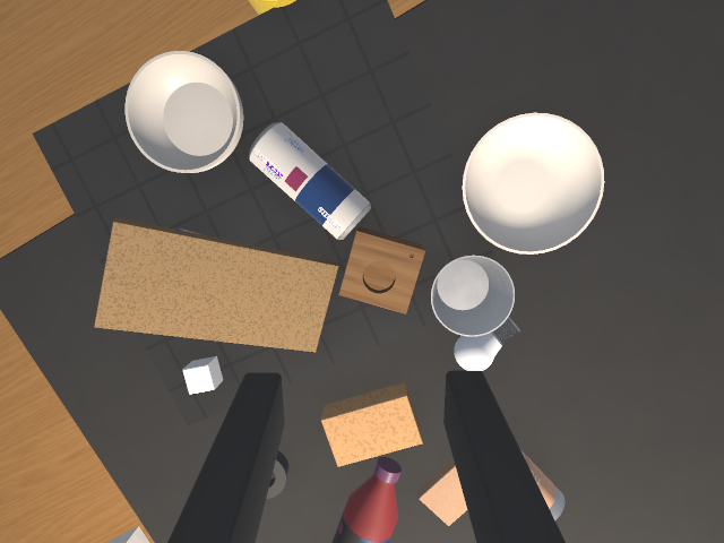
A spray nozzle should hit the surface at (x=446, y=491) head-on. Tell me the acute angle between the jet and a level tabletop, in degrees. 90
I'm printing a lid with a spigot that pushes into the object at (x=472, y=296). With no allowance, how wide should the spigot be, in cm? 8.1
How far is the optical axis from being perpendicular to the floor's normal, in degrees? 81
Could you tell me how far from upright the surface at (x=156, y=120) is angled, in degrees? 43
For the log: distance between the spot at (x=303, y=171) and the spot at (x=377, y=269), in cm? 12.8
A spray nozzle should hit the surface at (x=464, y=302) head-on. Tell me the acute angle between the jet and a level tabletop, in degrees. 90
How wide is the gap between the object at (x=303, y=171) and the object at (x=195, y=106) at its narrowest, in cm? 1.7
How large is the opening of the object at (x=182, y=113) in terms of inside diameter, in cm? 11.5
